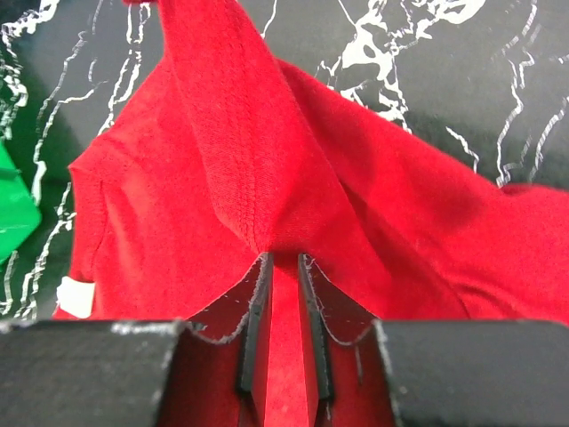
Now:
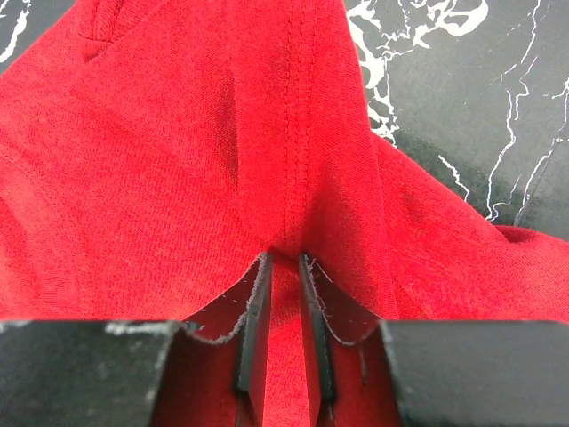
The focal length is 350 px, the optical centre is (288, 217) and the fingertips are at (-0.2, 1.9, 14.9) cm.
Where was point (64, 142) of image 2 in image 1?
[159, 148]
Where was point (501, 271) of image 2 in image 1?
[506, 229]
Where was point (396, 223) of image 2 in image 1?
[405, 197]
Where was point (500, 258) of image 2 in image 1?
[503, 217]
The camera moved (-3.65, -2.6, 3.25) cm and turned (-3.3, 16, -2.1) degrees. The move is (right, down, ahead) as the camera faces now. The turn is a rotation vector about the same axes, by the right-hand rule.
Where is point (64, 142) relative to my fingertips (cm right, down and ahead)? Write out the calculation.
Same point in image 1: (159, 148)
Lens distortion: small
Corrected for the turn = (159, 148) rotated by (3.3, -16, 2.1) degrees = (32, 106)
Parallax in y = 106 - 142 = -36 px
Pixels from centre = 106 - 217 = -111 px
Depth = (focal length × move down - pixels from centre × move ahead) / parallax = (350 × (-2.6) - (-111) × 3.25) / (-36) = (-910 - (-360.75)) / (-36) = -549.25 / (-36) = 15.3 cm
Right of the camera ≈ -10.0 cm
Down from the camera ≈ -3.3 cm
Offset = (right, down, depth) - fingertips = (-10.0, -3.3, 15.3) - (-0.2, 1.9, 14.9) = (-9.8, -5.2, 0.4) cm
Between the fingers? no
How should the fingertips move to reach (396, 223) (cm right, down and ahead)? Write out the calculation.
Same point in image 1: (405, 197)
Lens distortion: small
Corrected for the turn = (405, 197) rotated by (3.3, -16, 2.1) degrees = (304, 180)
Parallax in x = 304 - 396 = -92 px
Pixels from centre = 304 - 288 = 16 px
Depth = (focal length × move right - pixels from centre × move ahead) / parallax = (350 × (-3.65) - 16 × 3.25) / (-92) = (-1277.5 - 52) / (-92) = -1329.5 / (-92) = 14.5 cm
Right of the camera = (x - centre x) × depth / focal length = (396 - 288) × 14.5 / 350 = 4.5 cm
Down from the camera = (y - centre y) × depth / focal length = (223 - 217) × 14.5 / 350 = 0.2 cm
Offset = (right, down, depth) - fingertips = (4.5, 0.2, 14.5) - (-0.2, 1.9, 14.9) = (4.7, -1.7, -0.4) cm
Between the fingers? maybe
